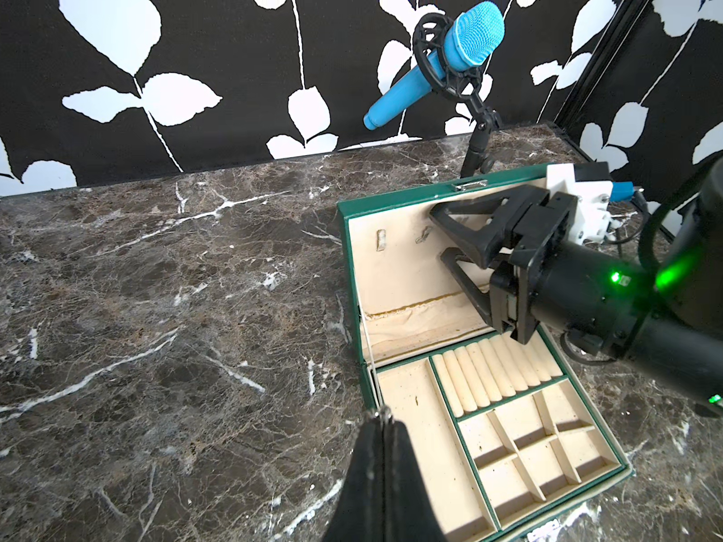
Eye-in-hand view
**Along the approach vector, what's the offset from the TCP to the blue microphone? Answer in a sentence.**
Ignoring sideways offset, the blue microphone is ahead of the fingertips along the gripper's axis by 0.303 m.

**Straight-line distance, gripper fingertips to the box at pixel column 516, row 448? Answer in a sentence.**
From the fingertips, the distance to the box comes to 0.278 m.

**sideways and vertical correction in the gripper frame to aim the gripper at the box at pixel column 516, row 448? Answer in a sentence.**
In the gripper's frame, pointing the fingers straight at the box at pixel column 516, row 448 calls for a shift of 0.134 m right and 0.206 m down.

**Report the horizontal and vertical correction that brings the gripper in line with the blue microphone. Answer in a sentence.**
Before approaching the blue microphone, the arm must first move 0.091 m right and 0.140 m up.

